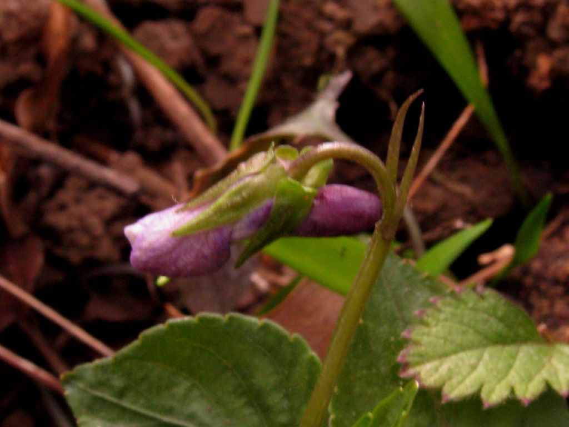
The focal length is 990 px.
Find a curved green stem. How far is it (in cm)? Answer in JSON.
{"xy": [354, 157], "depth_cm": 6.0}
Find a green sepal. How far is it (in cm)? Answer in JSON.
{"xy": [235, 202], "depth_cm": 6.1}
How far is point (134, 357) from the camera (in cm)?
7.1
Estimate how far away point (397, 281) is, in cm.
7.5
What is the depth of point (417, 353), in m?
0.07
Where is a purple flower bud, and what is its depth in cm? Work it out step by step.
Pixel: (218, 242)
Opposite edges: (131, 253), (379, 205)
Size in pixels = √((379 − 131)² + (253 − 205)²) = 253 px
Actual size ≈ 1.6 cm
Distance from the camera = focal length × actual size / size in pixels = 990 × 1.6 / 253 = 6.3 cm
